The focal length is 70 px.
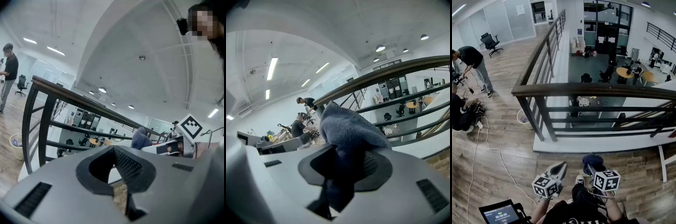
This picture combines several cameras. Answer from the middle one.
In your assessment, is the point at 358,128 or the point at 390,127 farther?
the point at 390,127

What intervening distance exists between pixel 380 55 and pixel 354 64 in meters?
3.450

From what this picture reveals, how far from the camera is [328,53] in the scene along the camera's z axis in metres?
3.786

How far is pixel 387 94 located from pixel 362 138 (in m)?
9.227

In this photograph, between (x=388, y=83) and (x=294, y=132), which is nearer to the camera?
(x=294, y=132)

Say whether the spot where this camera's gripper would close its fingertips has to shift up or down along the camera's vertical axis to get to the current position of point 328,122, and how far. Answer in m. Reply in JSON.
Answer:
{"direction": "up", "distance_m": 0.035}

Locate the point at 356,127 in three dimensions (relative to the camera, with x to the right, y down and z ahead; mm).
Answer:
(25, 22, 89)

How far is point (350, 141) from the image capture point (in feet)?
0.282

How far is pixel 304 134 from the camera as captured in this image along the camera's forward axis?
6.878 feet

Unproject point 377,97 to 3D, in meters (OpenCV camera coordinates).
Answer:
(4.808, -1.817, 7.228)

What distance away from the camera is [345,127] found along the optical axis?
0.295 feet

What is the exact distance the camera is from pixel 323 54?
147.07 inches

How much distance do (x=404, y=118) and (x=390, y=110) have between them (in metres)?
6.694

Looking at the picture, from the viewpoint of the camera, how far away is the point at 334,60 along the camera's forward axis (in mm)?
4676

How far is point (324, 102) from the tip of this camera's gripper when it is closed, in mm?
595

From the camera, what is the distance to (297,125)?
6.677 ft

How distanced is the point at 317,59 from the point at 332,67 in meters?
1.508

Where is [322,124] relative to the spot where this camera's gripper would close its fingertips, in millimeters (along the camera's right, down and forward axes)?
(-29, -30, 2)

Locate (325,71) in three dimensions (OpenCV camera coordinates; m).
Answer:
(-1.162, -3.703, 5.508)

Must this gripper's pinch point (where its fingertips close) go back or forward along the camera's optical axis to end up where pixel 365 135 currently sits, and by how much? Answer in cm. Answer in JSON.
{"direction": "back", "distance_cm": 2.3}

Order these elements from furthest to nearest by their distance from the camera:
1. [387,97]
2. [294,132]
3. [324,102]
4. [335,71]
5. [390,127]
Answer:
[387,97] → [335,71] → [390,127] → [294,132] → [324,102]

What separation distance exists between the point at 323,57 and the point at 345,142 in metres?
5.858

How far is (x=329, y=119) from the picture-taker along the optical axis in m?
0.106

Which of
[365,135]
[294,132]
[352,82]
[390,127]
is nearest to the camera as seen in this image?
[365,135]

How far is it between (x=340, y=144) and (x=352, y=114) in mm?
48

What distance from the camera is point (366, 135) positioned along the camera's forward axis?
0.085 m

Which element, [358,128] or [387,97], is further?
[387,97]
